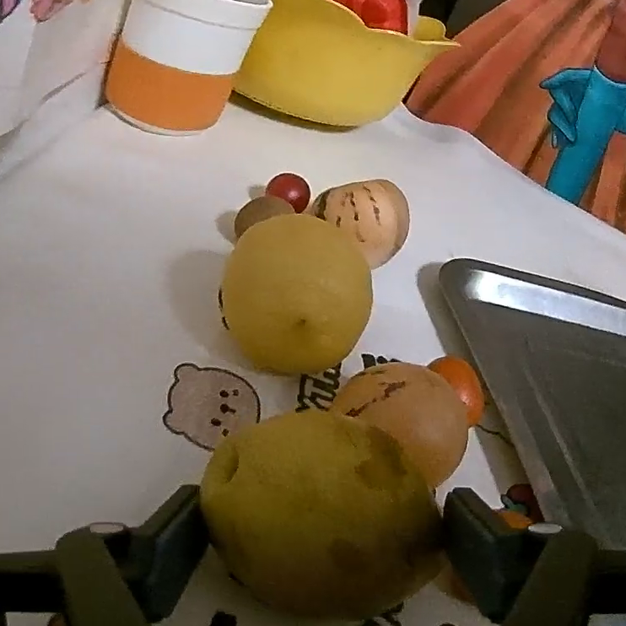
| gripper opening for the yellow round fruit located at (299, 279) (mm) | 52 |
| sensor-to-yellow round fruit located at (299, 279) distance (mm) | 202 |
